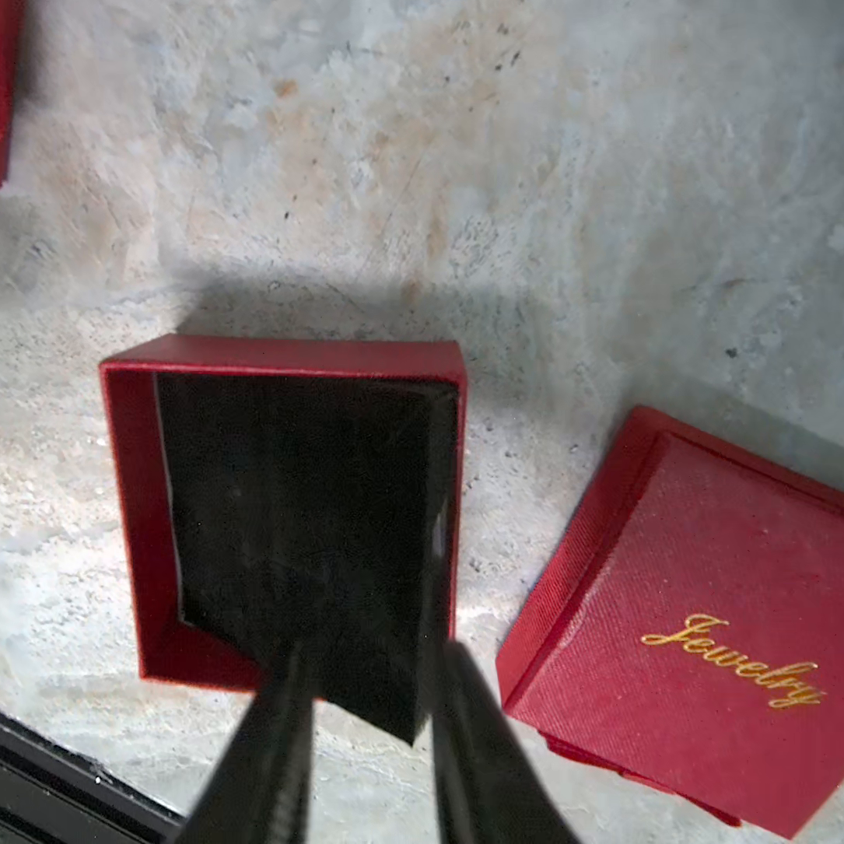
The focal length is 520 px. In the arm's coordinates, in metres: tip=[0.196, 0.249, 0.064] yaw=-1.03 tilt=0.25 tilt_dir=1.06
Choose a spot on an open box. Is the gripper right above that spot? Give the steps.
Open box: pixel (132, 523)
Where the gripper would land: (390, 505)
Error right in the image ≈ -0.062 m
Error up in the image ≈ 0.006 m (measured in the arm's xy plane; from this camera angle, the point appears below the landing spot)
Image right, in the arm's axes = (cos(yaw), sin(yaw)) = (cos(-1.03), sin(-1.03)) = (0.515, -0.857)
Image up, in the arm's axes = (-sin(yaw), cos(yaw)) = (0.857, 0.515)
Move = error right · image right + error up · image up = -0.062 · (0.515, -0.857) + 0.006 · (0.857, 0.515) = (-0.027, 0.056) m
Target = tip + move = (0.196, 0.249) + (-0.027, 0.056) = (0.169, 0.305) m
Length of the move = √((-0.027)² + 0.056²) = 0.062 m
Lined up (within 0.02 m)? 0.062 ≥ 0.02, so no
